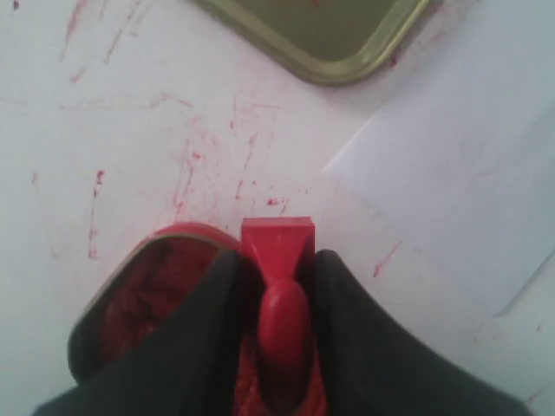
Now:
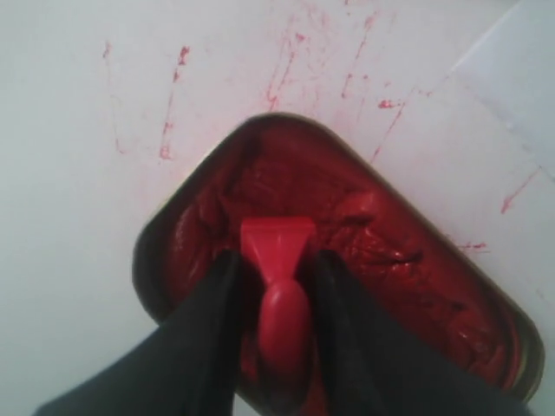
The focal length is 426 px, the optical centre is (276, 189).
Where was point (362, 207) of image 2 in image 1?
hidden
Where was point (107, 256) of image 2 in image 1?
[55, 339]
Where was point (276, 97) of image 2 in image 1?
[182, 203]
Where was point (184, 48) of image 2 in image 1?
[100, 171]
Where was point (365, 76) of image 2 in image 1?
[254, 181]
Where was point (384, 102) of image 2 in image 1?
[271, 200]
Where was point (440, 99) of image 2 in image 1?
[315, 195]
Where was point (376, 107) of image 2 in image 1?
[265, 204]
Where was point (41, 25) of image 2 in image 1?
out of view
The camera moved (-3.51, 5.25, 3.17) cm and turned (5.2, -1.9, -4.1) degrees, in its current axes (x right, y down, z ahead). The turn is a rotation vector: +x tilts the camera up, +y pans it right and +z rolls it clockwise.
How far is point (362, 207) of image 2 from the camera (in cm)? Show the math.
In image 1: hidden, so can't triangulate
Depth by eye ≈ 14.4 cm
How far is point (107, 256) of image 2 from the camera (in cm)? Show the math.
In image 1: (55, 339)
Lens distortion: small
With the camera's turn undone = (55, 339) rotated by (-5.2, 1.9, 4.1) degrees = (54, 365)
Parallax in y = 365 − 256 = 109 px
Pixels from centre = 365 − 189 = 176 px
Depth = (focal length × move down − pixels from centre × move ahead) / parallax = (426 × 5.25 − 176 × 3.17) / 109 = (2236.5 − 557.92) / 109 = 1678.58 / 109 = 15.4 cm
